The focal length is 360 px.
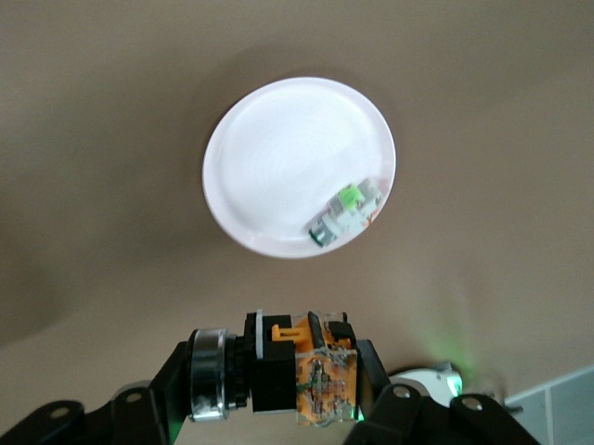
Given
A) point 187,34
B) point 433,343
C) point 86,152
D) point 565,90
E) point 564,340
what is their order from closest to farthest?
point 187,34 → point 86,152 → point 565,90 → point 433,343 → point 564,340

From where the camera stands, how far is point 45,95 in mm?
289

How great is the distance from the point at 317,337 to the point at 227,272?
0.28m

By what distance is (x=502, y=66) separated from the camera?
336mm

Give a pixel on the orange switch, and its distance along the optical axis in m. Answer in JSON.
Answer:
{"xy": [325, 385], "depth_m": 0.136}

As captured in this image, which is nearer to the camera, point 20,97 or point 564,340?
point 20,97

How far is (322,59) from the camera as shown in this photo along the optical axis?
1.009 feet

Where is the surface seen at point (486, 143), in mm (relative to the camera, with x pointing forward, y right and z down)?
(377, 198, -85)

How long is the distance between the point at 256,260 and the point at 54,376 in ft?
1.02

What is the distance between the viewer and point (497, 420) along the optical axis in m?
0.10

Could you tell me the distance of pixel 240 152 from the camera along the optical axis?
333mm

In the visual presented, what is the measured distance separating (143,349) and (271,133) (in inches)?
12.74

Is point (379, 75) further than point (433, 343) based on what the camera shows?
No

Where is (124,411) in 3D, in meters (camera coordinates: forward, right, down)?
(0.104, -0.051, 0.055)

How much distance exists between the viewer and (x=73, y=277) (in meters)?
0.38

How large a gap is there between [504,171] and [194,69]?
1.116ft

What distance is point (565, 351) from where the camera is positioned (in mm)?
619

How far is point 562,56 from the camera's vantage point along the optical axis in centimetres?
34.0
